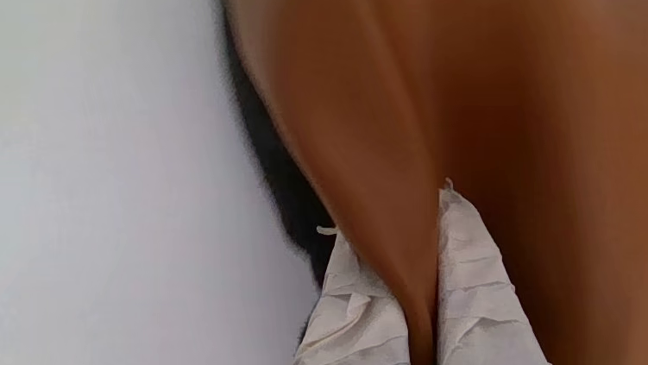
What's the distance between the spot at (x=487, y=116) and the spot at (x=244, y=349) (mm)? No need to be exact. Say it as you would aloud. one hundred fifteen millimetres
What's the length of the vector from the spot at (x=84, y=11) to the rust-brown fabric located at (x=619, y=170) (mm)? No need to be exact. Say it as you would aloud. two hundred four millimetres
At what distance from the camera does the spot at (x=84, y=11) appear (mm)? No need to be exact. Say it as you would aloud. two hundred thirty-one millimetres
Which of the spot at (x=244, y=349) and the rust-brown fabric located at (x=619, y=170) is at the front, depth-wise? the rust-brown fabric located at (x=619, y=170)
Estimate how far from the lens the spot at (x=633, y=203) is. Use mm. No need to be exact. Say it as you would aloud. one hundred fifty-six millimetres
